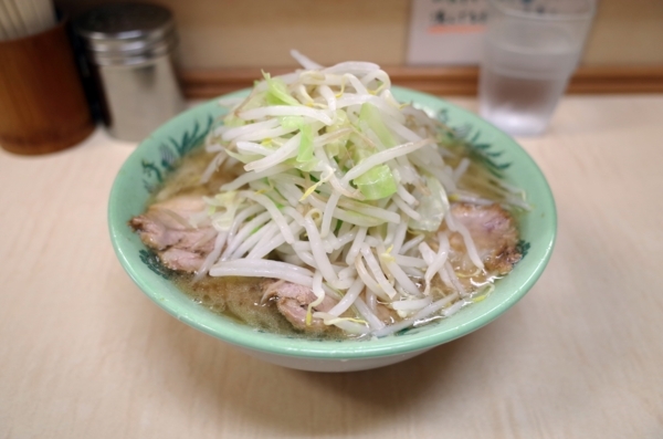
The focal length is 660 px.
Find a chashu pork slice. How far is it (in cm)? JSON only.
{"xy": [176, 232], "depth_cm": 34.4}
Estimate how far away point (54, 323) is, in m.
0.359
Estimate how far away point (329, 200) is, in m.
0.321
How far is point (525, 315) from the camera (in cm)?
37.1
